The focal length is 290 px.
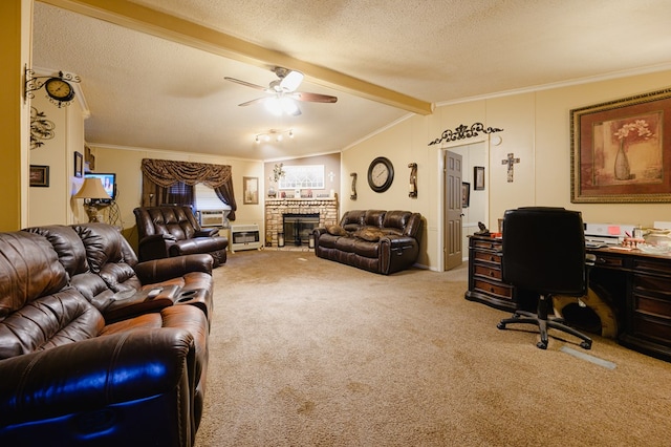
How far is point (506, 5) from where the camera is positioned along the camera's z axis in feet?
7.15

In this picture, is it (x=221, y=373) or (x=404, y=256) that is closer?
(x=221, y=373)

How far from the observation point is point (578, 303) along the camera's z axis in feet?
8.46

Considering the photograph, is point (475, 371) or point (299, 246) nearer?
point (475, 371)

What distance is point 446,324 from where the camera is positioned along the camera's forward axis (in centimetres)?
262

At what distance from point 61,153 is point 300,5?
9.95 feet

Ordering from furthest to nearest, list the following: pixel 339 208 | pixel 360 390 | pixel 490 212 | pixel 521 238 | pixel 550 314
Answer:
pixel 339 208, pixel 490 212, pixel 550 314, pixel 521 238, pixel 360 390

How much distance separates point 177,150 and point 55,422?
21.9 ft

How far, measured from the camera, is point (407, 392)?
167cm

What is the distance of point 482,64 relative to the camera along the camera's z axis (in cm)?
312

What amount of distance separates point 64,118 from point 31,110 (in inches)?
9.9

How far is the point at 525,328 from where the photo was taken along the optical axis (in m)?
2.54

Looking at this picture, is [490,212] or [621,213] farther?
[490,212]

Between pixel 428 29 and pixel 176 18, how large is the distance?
82.8 inches

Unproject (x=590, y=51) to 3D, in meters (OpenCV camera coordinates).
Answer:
(2.39, -1.60, 2.72)

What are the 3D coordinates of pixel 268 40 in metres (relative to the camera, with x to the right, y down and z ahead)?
(-0.62, -1.70, 2.71)

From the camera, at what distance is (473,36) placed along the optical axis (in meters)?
2.58

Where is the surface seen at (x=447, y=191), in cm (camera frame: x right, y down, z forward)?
(181, -52, 473)

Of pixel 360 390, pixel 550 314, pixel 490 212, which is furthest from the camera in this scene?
pixel 490 212

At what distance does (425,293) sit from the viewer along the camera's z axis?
359 centimetres

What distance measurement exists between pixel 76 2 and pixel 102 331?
229cm

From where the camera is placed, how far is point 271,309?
3.04 m

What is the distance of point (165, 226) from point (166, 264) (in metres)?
3.07
